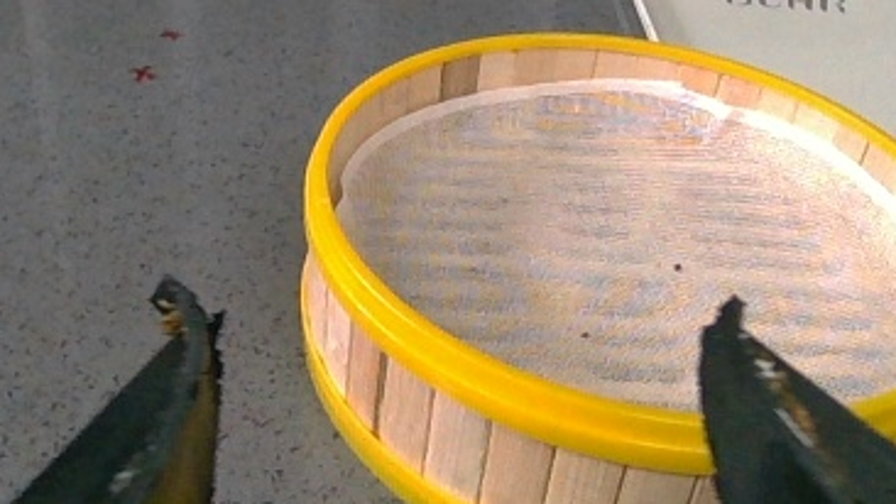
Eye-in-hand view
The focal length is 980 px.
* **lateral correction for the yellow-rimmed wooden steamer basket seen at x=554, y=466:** right
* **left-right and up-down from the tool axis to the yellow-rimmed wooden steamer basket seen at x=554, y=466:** 0.041 meters right, 0.125 meters down
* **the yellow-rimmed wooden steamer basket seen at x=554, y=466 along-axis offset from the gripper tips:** 0.098 meters
